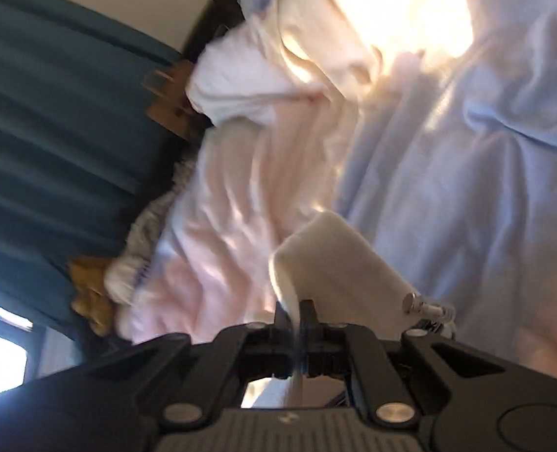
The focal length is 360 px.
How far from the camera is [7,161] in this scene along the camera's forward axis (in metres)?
1.25

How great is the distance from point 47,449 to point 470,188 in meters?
0.20

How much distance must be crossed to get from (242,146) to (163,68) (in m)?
1.53

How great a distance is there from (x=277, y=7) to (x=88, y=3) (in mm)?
1718

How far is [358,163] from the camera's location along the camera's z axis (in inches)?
10.41

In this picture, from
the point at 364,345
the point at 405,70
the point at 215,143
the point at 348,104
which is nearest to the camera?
the point at 364,345

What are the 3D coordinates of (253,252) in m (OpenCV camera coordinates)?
(-0.022, 0.024, 0.326)

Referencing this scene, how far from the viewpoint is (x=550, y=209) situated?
13.1cm

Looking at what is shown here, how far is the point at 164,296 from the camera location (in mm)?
465

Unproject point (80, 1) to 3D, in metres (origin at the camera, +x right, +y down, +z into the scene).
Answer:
(-1.037, -1.150, 1.419)

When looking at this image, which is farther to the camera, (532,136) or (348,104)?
(348,104)

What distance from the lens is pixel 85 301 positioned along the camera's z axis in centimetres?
109.4

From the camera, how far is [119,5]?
144.0 cm

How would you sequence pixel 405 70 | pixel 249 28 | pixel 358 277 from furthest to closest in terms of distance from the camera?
1. pixel 249 28
2. pixel 405 70
3. pixel 358 277

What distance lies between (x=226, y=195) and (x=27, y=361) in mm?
1582

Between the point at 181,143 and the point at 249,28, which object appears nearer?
the point at 249,28

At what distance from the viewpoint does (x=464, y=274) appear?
16.0 cm

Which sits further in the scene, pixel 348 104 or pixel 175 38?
pixel 175 38

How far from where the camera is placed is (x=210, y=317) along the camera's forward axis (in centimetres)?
35.4

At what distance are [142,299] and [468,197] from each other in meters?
0.46

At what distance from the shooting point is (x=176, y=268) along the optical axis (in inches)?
18.59

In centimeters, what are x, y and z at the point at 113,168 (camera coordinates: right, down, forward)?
(-73.4, -25.3, 150.1)

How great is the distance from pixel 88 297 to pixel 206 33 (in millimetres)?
1109
